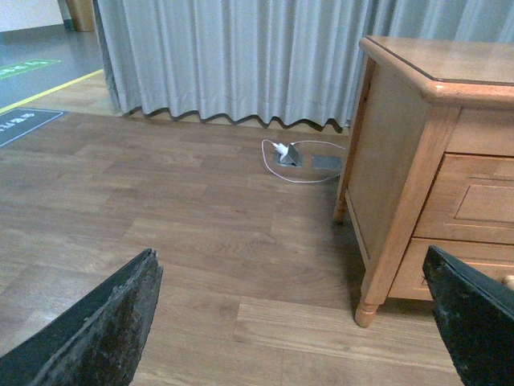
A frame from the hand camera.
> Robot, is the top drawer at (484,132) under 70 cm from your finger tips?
Yes
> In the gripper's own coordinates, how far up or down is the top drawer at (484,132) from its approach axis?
Down 6.5 cm
